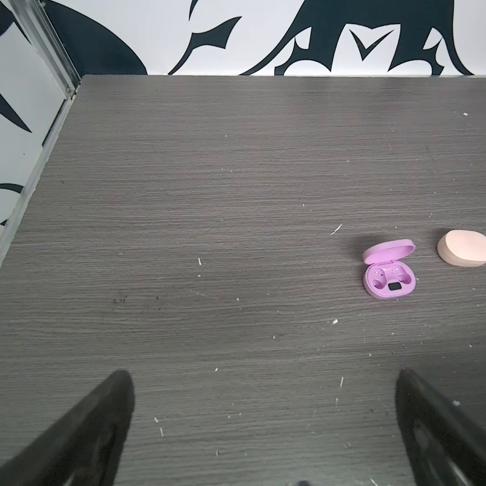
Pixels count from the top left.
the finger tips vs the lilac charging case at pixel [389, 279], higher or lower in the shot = lower
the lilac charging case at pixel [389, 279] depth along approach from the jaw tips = 20 cm
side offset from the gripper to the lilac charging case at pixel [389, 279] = right by 16 cm
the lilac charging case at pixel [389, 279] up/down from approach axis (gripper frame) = down by 10 cm
